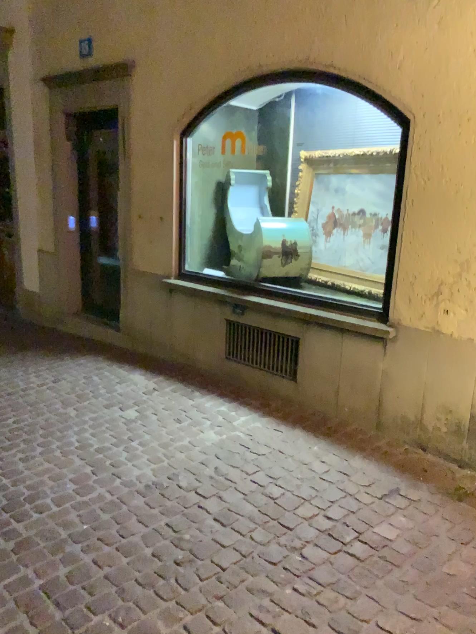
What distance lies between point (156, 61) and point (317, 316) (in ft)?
7.68

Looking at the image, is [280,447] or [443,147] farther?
[280,447]

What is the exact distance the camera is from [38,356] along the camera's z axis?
4836 mm

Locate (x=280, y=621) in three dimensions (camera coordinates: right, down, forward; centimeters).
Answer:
(14, 101, 190)

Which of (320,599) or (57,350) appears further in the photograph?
(57,350)

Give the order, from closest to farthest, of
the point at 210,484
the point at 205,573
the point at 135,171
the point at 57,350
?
the point at 205,573 < the point at 210,484 < the point at 135,171 < the point at 57,350

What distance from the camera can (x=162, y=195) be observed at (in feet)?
14.6

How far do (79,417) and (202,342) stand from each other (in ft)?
3.92

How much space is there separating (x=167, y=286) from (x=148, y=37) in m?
1.90

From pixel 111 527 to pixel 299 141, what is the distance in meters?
3.52

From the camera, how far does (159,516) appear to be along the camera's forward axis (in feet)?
8.22

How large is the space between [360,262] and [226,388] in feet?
4.18

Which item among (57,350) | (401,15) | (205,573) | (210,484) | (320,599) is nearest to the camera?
(320,599)

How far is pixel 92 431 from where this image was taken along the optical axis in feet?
11.0

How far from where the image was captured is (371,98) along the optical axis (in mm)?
3143

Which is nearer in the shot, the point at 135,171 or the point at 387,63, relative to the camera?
the point at 387,63

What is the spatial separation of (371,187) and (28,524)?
2.64 meters

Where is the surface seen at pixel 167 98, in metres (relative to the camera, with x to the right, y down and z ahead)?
(-0.53, -1.63, 4.27)

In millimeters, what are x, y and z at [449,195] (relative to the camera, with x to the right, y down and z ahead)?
(1074, -619, 2914)

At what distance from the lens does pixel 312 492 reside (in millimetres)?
2709

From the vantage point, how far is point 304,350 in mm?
3744

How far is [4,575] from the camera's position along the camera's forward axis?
213 centimetres

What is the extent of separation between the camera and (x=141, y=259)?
4.76 meters
